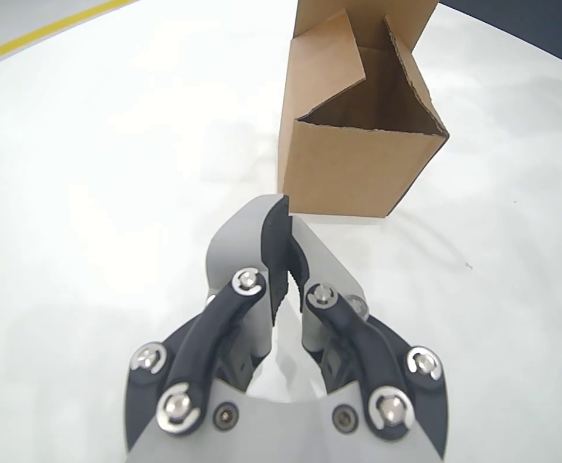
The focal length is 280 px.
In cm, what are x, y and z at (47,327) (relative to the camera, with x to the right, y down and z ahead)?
(-12.9, 5.4, 15.2)

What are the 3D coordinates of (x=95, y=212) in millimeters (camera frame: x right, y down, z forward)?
(-128, -13, 191)

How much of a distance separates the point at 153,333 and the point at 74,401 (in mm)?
48

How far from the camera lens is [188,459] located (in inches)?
2.16

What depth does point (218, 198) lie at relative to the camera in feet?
0.68

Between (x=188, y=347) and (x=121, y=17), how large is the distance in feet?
1.35

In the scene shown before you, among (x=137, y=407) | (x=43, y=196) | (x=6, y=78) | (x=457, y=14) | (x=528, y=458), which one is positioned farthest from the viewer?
(x=457, y=14)

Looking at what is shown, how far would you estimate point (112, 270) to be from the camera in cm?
17.2

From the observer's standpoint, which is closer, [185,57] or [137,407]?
[137,407]

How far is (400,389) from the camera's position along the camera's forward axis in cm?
6.7

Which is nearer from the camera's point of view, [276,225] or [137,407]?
[137,407]

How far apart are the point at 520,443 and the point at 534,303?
3.65 inches

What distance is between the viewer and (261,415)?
61mm

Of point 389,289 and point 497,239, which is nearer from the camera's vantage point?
point 389,289

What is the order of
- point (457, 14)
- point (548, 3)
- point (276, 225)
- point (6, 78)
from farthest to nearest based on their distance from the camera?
point (548, 3) → point (457, 14) → point (6, 78) → point (276, 225)

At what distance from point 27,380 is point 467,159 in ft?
1.18

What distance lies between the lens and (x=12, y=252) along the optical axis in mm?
170

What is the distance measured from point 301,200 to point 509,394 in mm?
173

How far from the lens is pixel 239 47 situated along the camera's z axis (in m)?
0.31

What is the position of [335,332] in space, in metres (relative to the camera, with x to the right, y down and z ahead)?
(0.015, 0.028, 0.079)

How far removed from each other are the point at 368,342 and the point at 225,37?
0.37 metres

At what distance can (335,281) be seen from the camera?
95 mm

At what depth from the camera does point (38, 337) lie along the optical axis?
0.489ft
